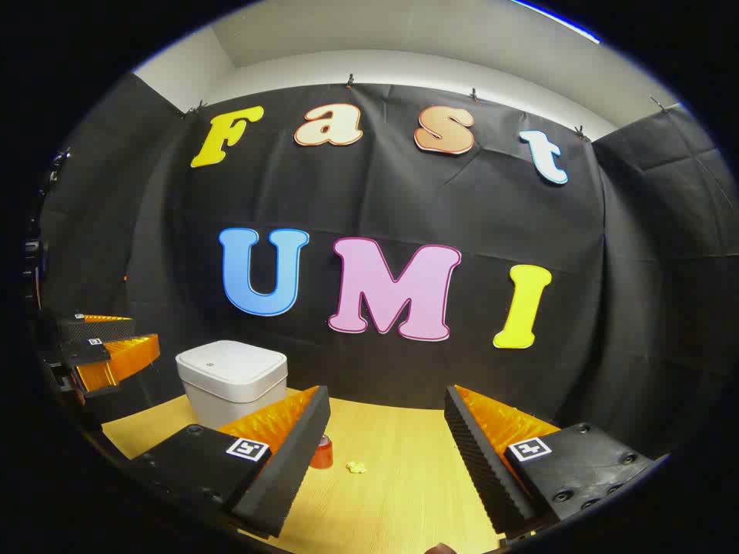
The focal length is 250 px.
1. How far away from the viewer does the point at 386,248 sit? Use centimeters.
75.8 cm
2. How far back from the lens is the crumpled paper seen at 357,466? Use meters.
0.462 m
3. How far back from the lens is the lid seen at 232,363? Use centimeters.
46.5 cm
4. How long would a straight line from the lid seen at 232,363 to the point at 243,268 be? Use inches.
17.7 in
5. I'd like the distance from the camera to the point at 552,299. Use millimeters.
697 mm
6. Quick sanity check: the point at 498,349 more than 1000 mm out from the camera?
no
